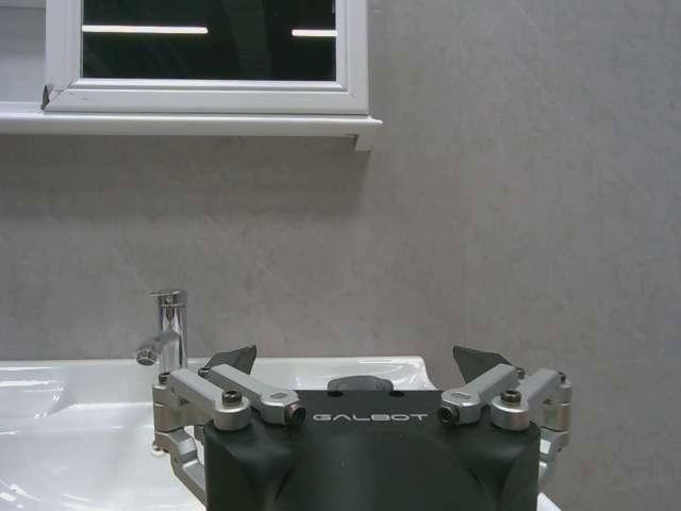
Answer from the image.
Query: At what distance from the camera does the spot at (62, 375) appear (cm)? Roughly is fine. Leave out the unit.
Result: 67
Query: Distance from the spot at (297, 45) to the spot at (250, 39) (cm)? Roughly is fine. Leave out the unit.
Result: 7
Query: I'd like the distance from the camera to the spot at (392, 103). Measure in cm. Roughly is fine. Leave out the unit.
Result: 74
Query: I'd like to know the distance between the spot at (130, 61) and the spot at (395, 336). Measure in cm. Roughly is fine. Leave out the unit.
Result: 61
Query: What's the distance to the spot at (395, 336) from the camera position (cm)? Roughly is fine. Leave out the unit.
Result: 73
Query: Roughly how far is the spot at (70, 477) from the spot at (62, 375) in the actual scene (cm)? Roughly is fine. Leave out the unit.
Result: 18
